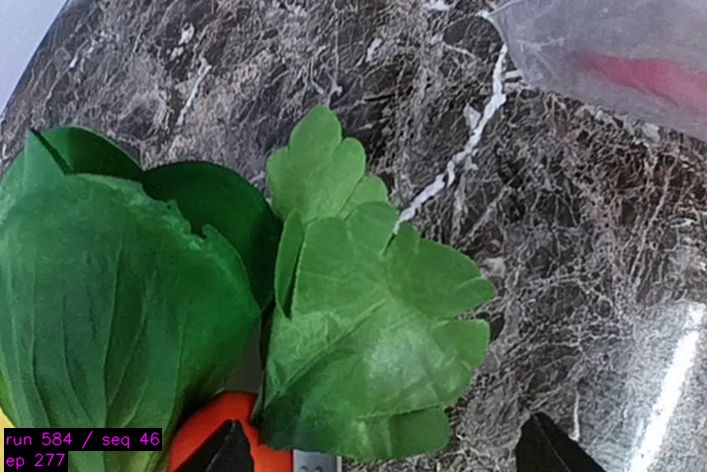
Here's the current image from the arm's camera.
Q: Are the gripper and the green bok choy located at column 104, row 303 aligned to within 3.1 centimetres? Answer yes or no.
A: No.
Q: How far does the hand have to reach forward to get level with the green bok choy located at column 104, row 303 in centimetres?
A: 1.5
